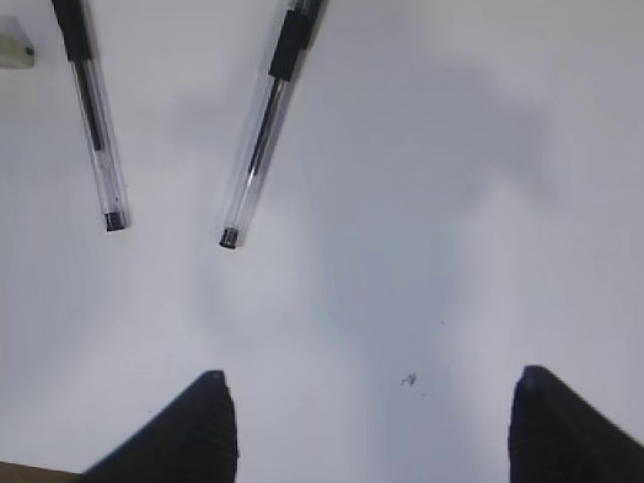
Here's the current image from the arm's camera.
Input: What offset, measured in the gripper's frame, separates the fingertips from the pens at (85, 106), in centimeters? Digits only. Count right and up and forward as positive.
Output: (-13.3, 1.9, 20.3)
Input: Distance from the jaw tips to the eraser at (3, 46) along the approach axis, in centimeters? Digits only.
Output: 19.8
Input: Looking at this frame, should the TCP go left to align with the eraser at (3, 46)? Answer yes or no.
Output: yes
Input: by how far is the eraser at (3, 46) above or below the gripper axis in the wrist cam image
Report lengths in centimeters. Digits only. Use signs: + is up.
Output: 4.7
